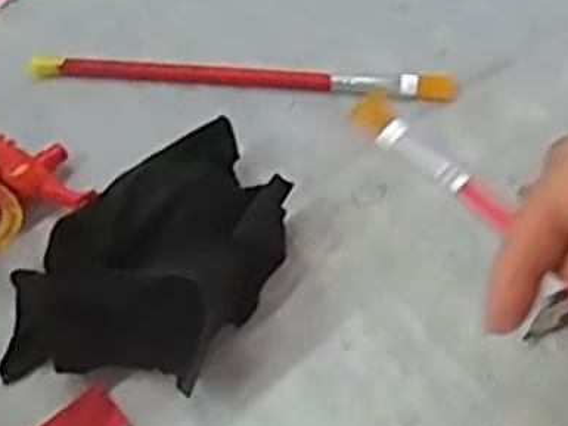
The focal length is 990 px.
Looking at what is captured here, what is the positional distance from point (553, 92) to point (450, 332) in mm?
101

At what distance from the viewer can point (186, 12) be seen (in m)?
0.39

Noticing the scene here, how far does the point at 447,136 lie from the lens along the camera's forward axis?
349 mm

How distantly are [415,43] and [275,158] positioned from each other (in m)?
0.07

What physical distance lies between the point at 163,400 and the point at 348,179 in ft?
0.32

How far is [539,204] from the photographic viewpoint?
9.61 inches

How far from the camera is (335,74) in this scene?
14.34 inches

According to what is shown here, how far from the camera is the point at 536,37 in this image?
36.8cm

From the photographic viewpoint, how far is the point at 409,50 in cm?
36.9

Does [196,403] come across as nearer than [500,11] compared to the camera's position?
Yes

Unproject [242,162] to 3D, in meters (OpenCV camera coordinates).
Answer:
(-0.014, -0.017, 0.346)

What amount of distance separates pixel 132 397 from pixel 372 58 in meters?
0.15

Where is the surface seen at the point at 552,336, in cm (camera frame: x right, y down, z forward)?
(8.4, 3.9, 30.6)

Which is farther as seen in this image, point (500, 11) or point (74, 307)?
point (500, 11)

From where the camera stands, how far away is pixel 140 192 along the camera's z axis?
31.7cm

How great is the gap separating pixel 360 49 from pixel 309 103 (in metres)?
0.03

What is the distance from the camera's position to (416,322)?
31.5cm

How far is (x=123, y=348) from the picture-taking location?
30.4 cm

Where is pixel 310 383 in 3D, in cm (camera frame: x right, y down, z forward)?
(0.8, 5.3, 30.7)

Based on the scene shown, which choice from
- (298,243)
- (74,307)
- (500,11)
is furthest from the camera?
(500,11)

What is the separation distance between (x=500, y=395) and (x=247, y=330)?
0.271 feet

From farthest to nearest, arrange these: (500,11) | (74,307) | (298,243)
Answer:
(500,11), (298,243), (74,307)
